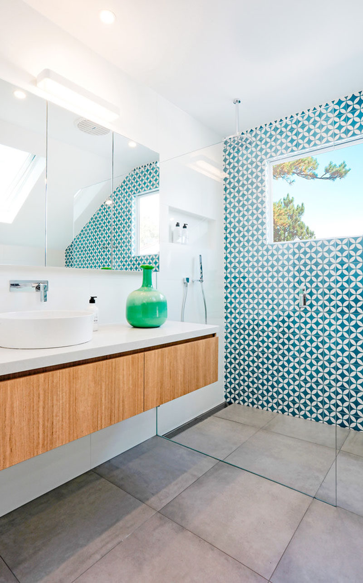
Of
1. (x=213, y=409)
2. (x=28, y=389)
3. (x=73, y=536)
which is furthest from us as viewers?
(x=213, y=409)

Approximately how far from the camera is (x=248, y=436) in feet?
7.29

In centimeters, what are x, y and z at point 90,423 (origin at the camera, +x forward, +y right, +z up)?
(131, -37, -54)

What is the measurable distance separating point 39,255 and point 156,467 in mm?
1510

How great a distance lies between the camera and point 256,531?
1.50 m

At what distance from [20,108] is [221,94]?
5.28ft

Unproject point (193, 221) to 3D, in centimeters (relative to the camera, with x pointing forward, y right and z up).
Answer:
(262, 10, 58)

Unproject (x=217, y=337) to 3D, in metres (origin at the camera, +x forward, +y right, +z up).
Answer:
(2.10, 0.24, -0.30)

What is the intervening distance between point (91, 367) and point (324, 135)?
6.19 feet

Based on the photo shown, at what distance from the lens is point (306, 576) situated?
1.27 metres

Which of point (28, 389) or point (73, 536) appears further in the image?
point (73, 536)

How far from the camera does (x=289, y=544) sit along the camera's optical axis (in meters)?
1.43

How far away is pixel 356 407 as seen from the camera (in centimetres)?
194

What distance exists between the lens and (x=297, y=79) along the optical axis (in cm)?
239

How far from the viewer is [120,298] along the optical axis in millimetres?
2258

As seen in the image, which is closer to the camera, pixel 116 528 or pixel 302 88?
pixel 116 528

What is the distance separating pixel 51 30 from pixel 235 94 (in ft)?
4.62

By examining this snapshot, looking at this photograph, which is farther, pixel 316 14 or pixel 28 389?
pixel 316 14

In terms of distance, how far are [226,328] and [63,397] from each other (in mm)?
1586

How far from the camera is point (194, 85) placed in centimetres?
245

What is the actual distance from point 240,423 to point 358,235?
1.52 meters

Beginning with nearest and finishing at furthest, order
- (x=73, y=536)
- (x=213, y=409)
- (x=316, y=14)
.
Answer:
(x=73, y=536), (x=316, y=14), (x=213, y=409)

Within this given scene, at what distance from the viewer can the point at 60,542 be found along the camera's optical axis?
4.71ft
